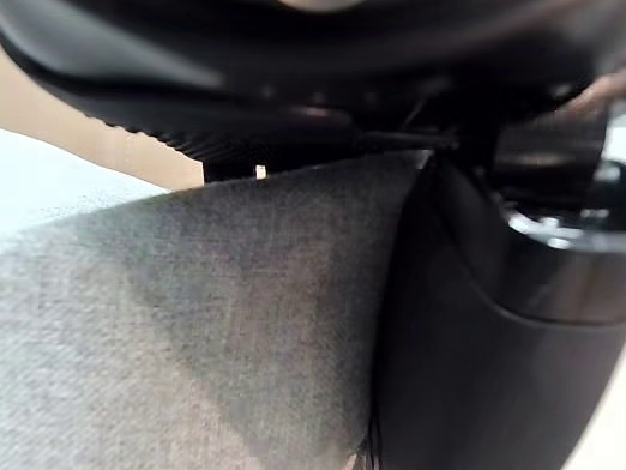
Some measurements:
Would you say the spot at pixel (392, 59) sits under 1.9 cm away from the camera? Reply YES or NO.

NO

For this image, determine the depth of the spot at pixel (82, 76). (in centimeters) Use a full sentence.

The camera sees the spot at pixel (82, 76) at a depth of 5.4 cm.

Is the gap between the camera and the spot at pixel (275, 260) smaller than 2.7 cm? Reply YES or NO.

NO

Give me the range from the camera to the spot at pixel (247, 211). (in centimeters) Use a full sentence.

In this image, the depth of the spot at pixel (247, 211) is roughly 6.7 cm.

Need depth of the spot at pixel (193, 383) from the camera. (in centimeters) Use a full sentence.

By my estimate, the spot at pixel (193, 383) is 6.5 cm from the camera.

Depth to the spot at pixel (244, 160), please. (in centimeters) Use a full sentence.

The depth at the spot at pixel (244, 160) is 7.6 cm.

Could you tell me how far apart the spot at pixel (392, 59) and the spot at pixel (244, 160) really are? (in centimeters) Use a full sentence.

Measured point to point, the spot at pixel (392, 59) and the spot at pixel (244, 160) are 4.0 cm apart.

Is the gap between the camera and the spot at pixel (312, 356) smaller than 3.5 cm? Reply YES or NO.

NO

